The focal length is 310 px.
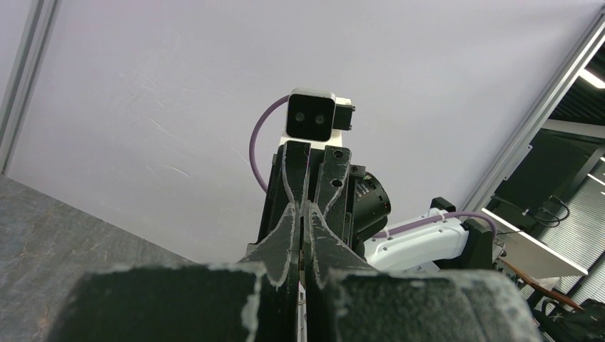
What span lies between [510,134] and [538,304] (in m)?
3.472

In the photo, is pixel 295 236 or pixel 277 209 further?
pixel 277 209

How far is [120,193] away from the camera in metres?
0.723

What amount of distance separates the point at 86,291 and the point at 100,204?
0.840 metres

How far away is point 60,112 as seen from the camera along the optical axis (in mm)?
672

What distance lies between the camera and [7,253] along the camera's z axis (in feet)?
1.657

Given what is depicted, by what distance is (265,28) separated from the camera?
64.1 cm

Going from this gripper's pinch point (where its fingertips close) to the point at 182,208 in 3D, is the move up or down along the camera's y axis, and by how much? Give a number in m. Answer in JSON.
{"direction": "down", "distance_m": 0.068}

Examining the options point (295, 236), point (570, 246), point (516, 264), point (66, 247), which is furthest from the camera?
point (570, 246)

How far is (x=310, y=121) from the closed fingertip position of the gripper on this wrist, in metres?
0.144

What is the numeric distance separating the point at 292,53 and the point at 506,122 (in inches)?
20.23

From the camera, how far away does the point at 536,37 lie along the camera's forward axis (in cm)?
66.0

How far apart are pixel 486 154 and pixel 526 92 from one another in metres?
0.161

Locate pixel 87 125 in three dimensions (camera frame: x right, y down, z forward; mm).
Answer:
(-490, -106, 681)

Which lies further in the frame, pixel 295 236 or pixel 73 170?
pixel 73 170

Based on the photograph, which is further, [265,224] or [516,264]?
[516,264]

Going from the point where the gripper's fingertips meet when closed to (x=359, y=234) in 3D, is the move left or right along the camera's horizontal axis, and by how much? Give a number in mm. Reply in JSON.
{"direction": "right", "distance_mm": 59}

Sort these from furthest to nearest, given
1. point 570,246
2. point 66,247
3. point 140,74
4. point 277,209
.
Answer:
point 570,246 → point 140,74 → point 66,247 → point 277,209

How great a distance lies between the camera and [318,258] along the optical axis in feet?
0.269

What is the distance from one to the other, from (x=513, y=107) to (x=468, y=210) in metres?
0.261

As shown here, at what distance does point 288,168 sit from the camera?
0.769ft

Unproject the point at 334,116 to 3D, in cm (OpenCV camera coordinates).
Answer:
(2.5, -5.0, 27.9)

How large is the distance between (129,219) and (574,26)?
1.091m

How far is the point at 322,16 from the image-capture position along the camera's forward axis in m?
0.638

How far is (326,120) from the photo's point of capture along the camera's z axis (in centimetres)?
27.8

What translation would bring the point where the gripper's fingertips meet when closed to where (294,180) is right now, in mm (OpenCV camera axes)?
(-8, -12, 75)

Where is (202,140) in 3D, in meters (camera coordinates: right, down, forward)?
(-0.237, -0.072, 0.698)
